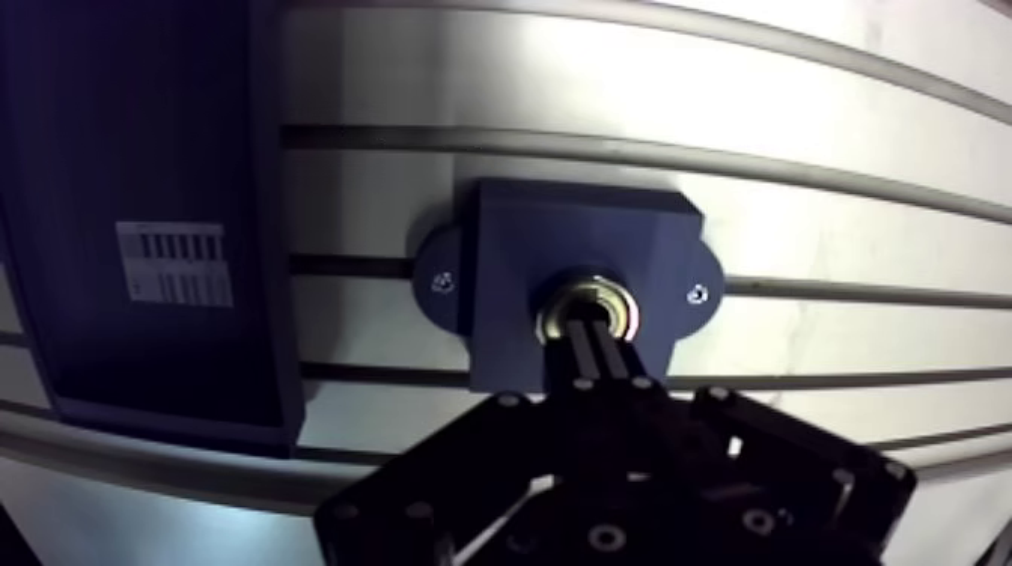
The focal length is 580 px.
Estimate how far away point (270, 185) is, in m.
0.18
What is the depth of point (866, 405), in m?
0.26
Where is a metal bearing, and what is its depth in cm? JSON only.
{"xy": [583, 283], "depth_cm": 18.5}
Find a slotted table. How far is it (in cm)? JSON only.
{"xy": [844, 196], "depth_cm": 20.2}
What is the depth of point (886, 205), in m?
0.20
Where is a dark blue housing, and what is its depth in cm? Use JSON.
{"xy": [505, 279], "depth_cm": 18.9}
